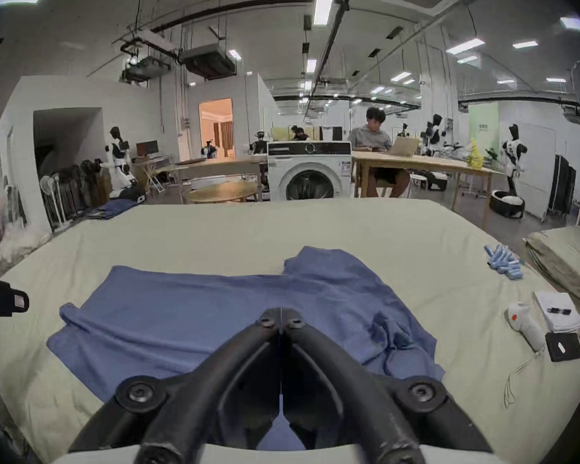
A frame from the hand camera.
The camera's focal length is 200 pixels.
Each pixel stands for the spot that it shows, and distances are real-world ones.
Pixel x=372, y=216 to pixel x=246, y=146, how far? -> Roughly 232.2 inches
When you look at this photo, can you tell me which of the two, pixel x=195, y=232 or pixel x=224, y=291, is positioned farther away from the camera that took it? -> Pixel x=195, y=232
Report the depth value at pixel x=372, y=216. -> Roughly 29.3 inches
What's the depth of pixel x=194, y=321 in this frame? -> Roughly 11.6 inches
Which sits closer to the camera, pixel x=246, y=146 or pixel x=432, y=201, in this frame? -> Pixel x=432, y=201
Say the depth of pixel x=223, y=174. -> Roughly 58.6 inches
